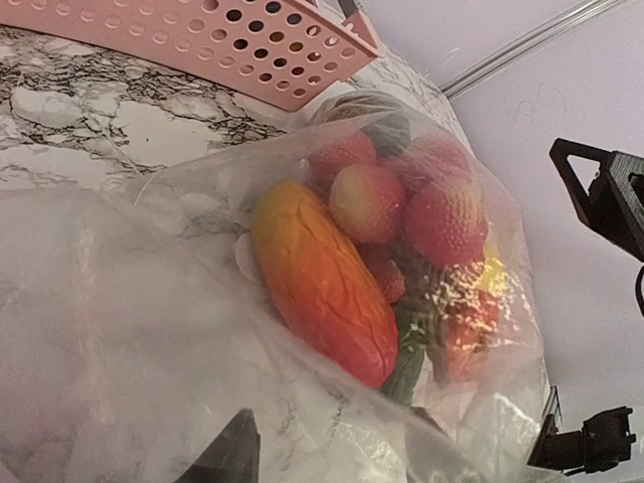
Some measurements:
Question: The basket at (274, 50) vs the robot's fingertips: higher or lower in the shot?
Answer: Higher

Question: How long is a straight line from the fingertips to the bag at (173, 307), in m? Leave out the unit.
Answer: 0.084

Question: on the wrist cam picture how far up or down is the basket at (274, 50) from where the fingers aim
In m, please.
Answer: 0.120 up

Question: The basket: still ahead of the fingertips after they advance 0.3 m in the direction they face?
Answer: No

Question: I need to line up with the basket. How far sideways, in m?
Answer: 0.034 to the left

